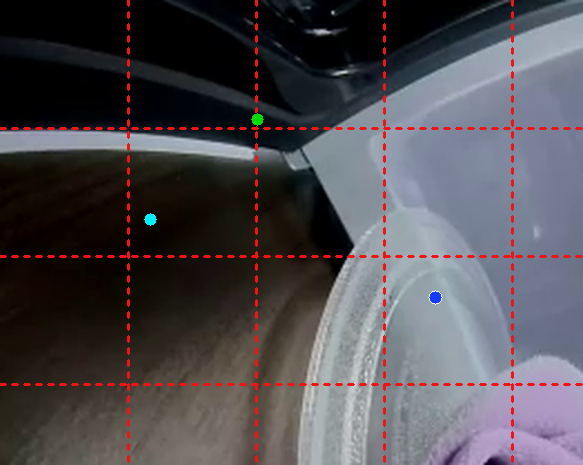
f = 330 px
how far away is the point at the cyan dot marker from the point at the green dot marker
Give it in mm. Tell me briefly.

About 47 millimeters, straight-line.

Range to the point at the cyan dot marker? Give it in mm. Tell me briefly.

About 105 millimeters.

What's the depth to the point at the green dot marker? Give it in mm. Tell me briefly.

118 millimeters from the camera.

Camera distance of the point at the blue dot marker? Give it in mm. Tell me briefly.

About 139 millimeters.

